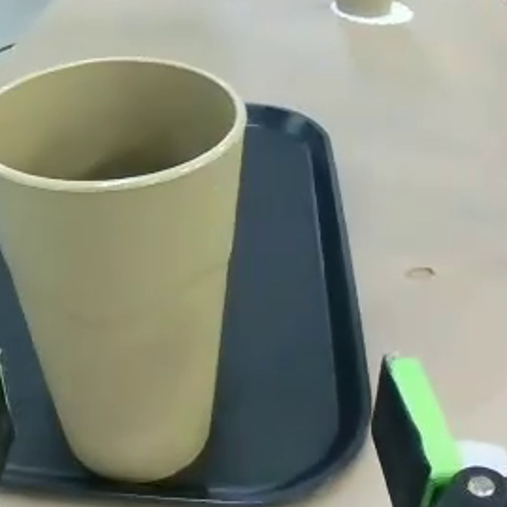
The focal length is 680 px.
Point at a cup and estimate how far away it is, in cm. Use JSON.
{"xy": [106, 157], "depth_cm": 26.3}
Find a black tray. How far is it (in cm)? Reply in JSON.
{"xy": [294, 396], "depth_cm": 30.8}
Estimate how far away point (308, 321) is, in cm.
35.1
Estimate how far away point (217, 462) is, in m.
0.276
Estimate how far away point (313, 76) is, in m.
0.612
